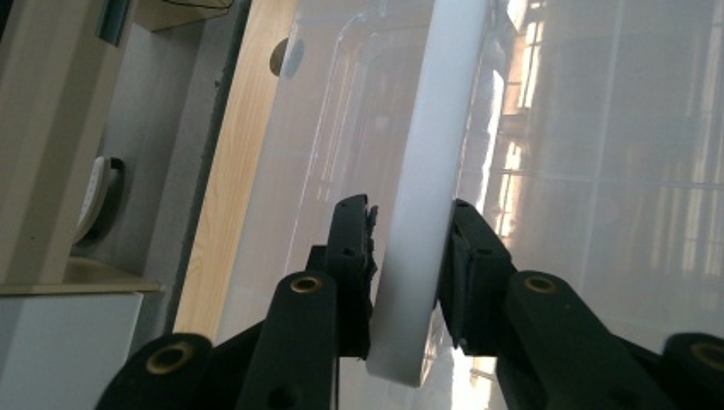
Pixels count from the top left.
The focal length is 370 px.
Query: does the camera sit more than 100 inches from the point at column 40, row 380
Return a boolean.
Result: false
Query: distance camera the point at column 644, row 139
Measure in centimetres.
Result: 24.9 centimetres
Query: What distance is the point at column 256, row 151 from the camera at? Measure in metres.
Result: 0.429 metres
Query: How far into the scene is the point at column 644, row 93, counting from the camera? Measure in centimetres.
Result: 25.4 centimetres
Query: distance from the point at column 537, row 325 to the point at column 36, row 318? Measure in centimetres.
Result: 144.0 centimetres
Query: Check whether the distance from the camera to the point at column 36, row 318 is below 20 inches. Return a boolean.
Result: false
